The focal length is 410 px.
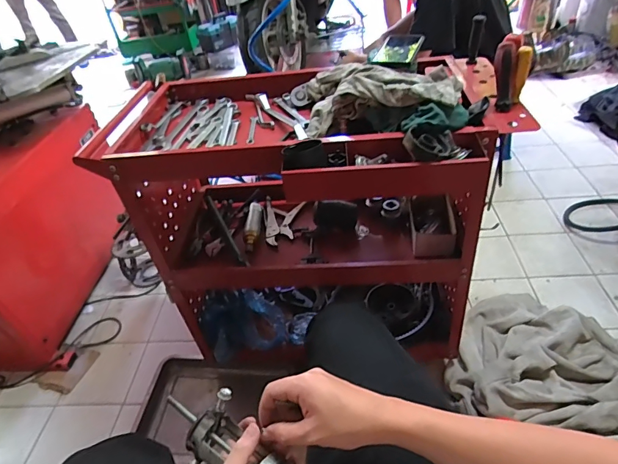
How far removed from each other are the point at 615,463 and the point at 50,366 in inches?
52.13

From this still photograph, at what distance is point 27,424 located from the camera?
3.549 ft

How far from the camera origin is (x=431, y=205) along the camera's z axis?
960 mm

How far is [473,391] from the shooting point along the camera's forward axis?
94.8 centimetres

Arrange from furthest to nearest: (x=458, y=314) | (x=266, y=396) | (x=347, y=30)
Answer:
(x=347, y=30)
(x=458, y=314)
(x=266, y=396)

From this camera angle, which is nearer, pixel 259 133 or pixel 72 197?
pixel 259 133

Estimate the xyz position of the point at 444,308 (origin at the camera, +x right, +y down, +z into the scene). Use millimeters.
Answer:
(358, 203, 1084)

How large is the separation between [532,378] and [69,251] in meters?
1.434

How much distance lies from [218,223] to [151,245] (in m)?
0.236

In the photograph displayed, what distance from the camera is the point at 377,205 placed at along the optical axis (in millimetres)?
992

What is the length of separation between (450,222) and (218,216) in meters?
0.566

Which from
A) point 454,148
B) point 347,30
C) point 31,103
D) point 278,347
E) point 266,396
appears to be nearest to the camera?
point 266,396

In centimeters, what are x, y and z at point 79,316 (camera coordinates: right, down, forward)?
(-75.1, 27.7, 134.2)

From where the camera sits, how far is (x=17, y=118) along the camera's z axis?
122.3cm

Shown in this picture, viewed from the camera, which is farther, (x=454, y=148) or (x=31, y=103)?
(x=31, y=103)

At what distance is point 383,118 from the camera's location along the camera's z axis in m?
0.690

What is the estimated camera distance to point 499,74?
650 millimetres

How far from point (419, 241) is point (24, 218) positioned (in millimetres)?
1197

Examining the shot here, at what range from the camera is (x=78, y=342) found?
1.251 m

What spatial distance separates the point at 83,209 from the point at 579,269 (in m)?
1.628

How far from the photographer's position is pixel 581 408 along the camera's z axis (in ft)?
2.833

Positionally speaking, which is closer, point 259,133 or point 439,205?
point 259,133

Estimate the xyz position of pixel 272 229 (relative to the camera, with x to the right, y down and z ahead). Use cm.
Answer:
(-9.2, -0.5, 102.2)
